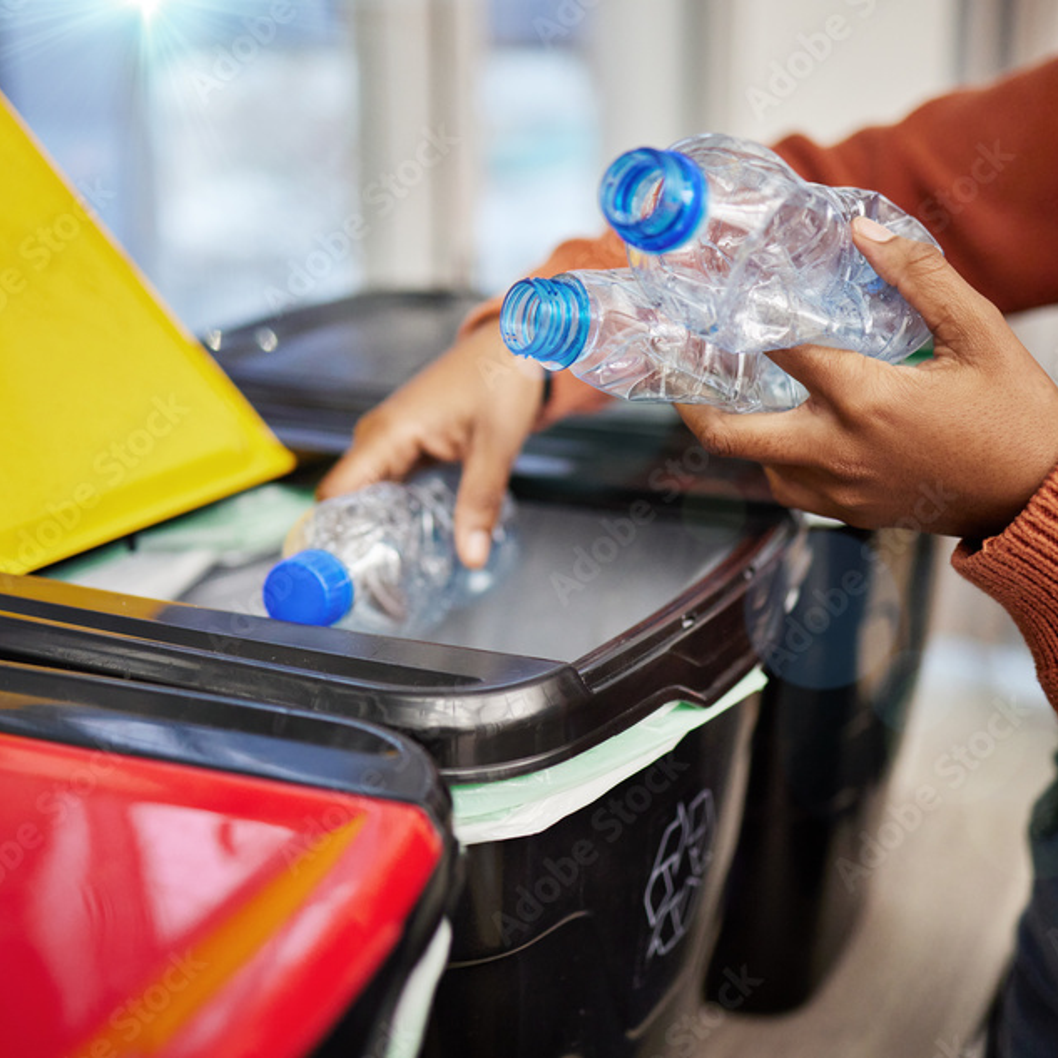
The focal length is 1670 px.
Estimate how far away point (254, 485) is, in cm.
114.4
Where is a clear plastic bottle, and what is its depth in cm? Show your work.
Location: (757, 248)
Endpoints: (604, 178), (928, 335)
Span in the image = √((928 - 604)² + (335 - 178)²) = 360 px
Real span ≈ 17.0 cm
Distance = focal length · real span / span in the image = 1670 · 17.0 / 360 = 78.9 cm
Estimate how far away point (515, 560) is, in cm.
115.8
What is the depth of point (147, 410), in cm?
108.9
